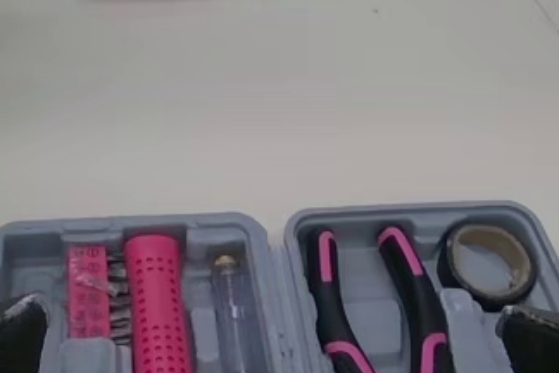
Operator: check: width of the black tape roll < 3 centimetres? Write 1 for yes and 0 for no.
Robot: 0
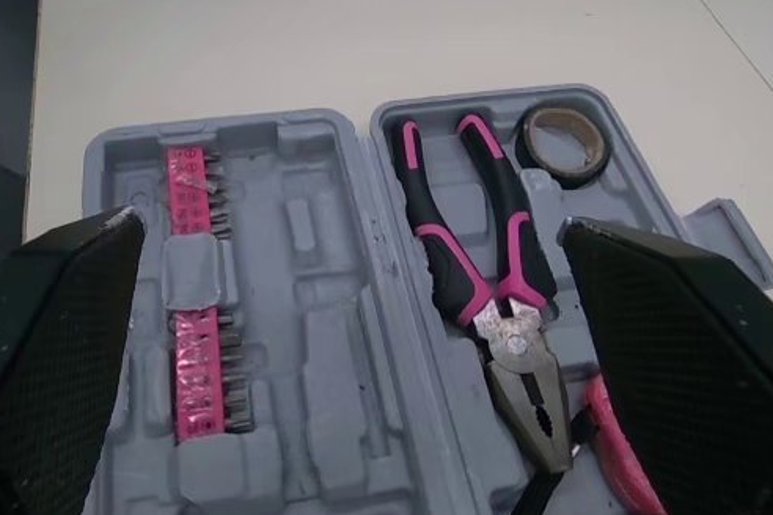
Operator: check: width of the small tape roll < 7.6 centimetres? Write 1 for yes and 0 for no.
Robot: 1
